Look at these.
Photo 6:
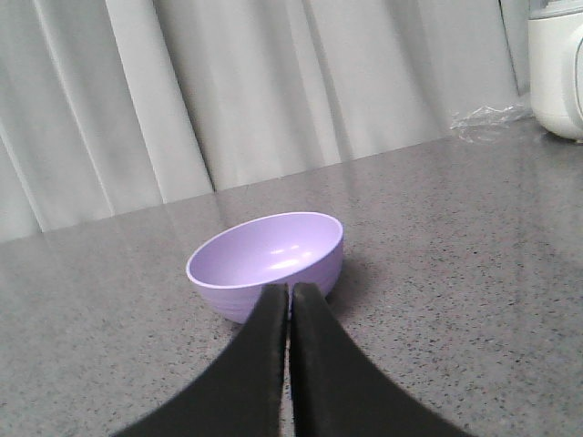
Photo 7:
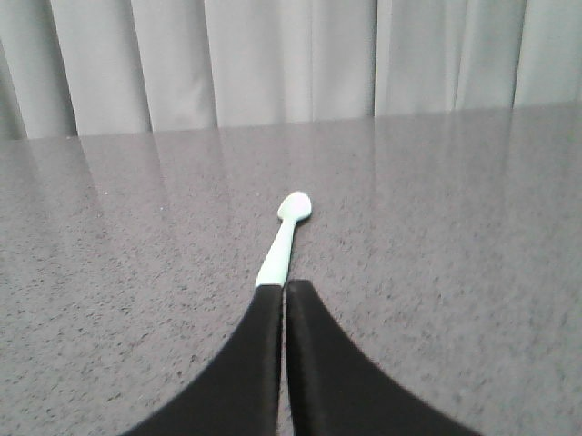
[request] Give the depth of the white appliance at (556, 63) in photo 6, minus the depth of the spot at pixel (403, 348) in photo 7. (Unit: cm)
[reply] 29.0 cm
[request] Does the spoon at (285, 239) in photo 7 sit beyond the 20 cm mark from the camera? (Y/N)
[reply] Y
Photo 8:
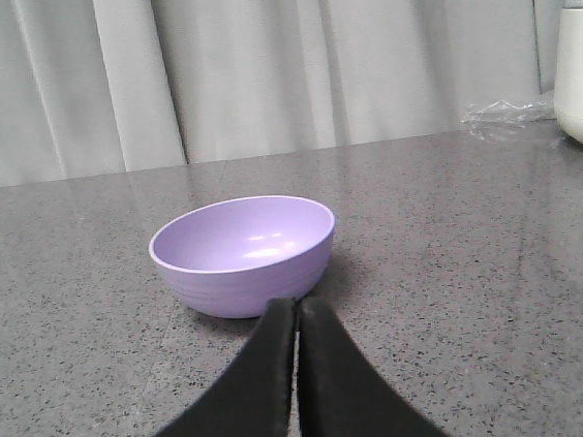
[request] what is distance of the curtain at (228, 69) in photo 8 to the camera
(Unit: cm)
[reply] About 77.4 cm
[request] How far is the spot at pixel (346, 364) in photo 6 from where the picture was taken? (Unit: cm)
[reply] About 8.0 cm
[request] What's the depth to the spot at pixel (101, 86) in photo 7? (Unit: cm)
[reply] About 78.7 cm
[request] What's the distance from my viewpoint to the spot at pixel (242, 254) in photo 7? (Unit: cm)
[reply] About 38.5 cm
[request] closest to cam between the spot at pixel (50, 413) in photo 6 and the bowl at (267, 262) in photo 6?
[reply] The spot at pixel (50, 413) in photo 6
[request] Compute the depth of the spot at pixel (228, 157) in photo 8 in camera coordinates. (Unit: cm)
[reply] About 81.9 cm
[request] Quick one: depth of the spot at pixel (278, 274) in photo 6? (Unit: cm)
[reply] About 41.9 cm
